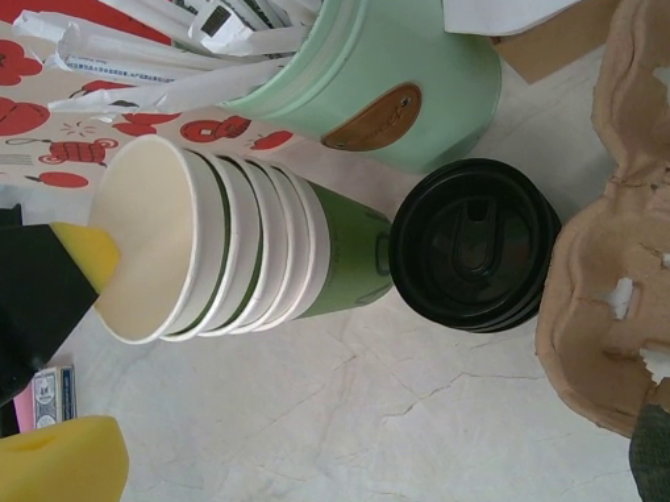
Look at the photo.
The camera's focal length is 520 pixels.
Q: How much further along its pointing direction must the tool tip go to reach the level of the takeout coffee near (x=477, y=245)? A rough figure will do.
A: around 19 cm
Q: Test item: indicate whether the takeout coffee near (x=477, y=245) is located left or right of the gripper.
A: right
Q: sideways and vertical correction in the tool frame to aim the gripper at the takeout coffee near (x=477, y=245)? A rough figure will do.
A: right 6 cm / down 6 cm
